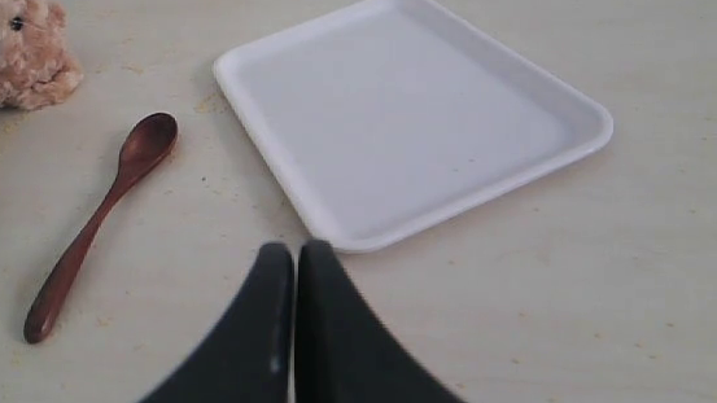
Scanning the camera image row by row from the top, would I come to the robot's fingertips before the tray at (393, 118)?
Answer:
no
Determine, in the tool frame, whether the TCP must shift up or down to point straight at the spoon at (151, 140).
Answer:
down
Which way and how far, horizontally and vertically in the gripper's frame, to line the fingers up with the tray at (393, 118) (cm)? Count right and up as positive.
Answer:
[6.9, -8.4]
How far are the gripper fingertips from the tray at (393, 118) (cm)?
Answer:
33.0
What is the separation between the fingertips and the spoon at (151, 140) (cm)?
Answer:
35.1
